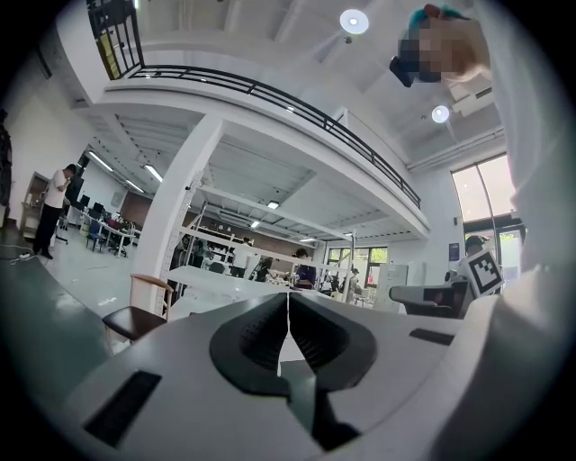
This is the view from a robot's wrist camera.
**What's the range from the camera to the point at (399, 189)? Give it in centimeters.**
Along the camera's viewing axis, the point at (399, 189) is 213.6 centimeters out.

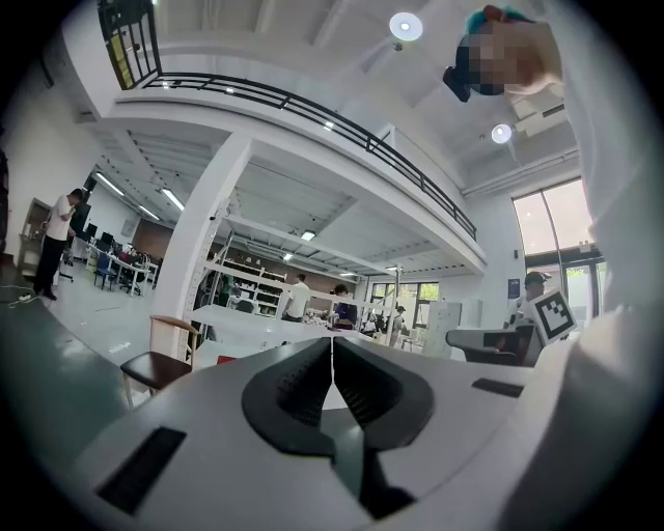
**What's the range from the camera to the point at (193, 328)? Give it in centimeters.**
Along the camera's viewing axis, the point at (193, 328) is 79.9 centimeters out.

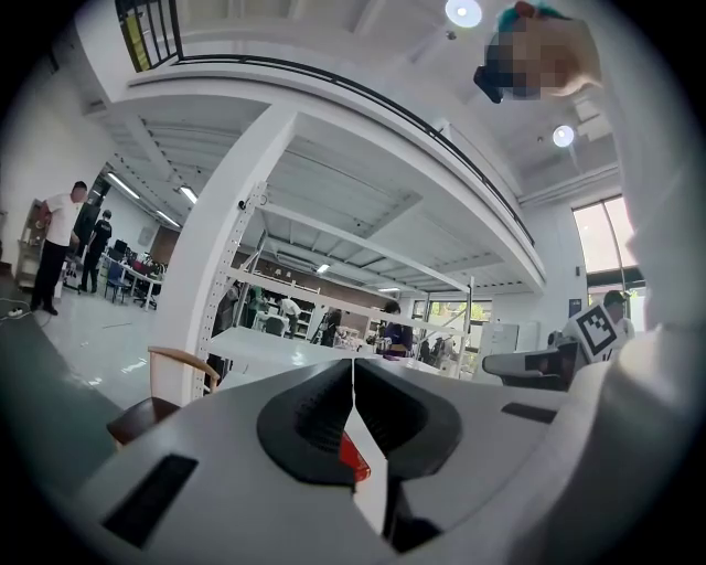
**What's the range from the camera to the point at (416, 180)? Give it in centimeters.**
Along the camera's viewing axis, the point at (416, 180) is 130.8 centimeters out.

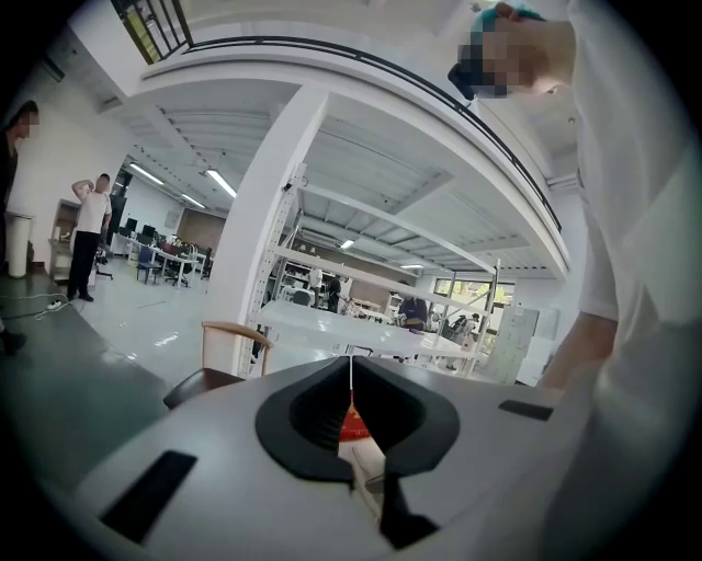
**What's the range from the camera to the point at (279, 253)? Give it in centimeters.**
Along the camera's viewing axis, the point at (279, 253) is 90.1 centimeters out.

